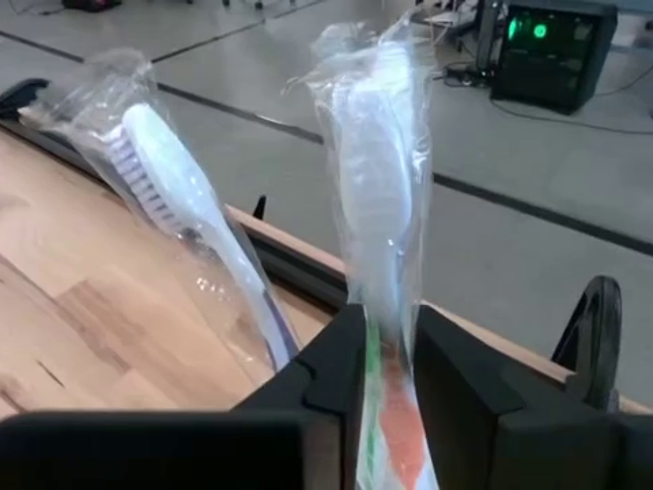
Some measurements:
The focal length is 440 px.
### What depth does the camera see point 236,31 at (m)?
about 3.54 m

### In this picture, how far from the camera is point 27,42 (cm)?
about 347 cm

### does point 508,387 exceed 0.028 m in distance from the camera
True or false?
true

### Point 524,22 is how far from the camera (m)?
about 2.27 m

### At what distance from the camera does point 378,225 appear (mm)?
about 103 mm

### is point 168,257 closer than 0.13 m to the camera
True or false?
false

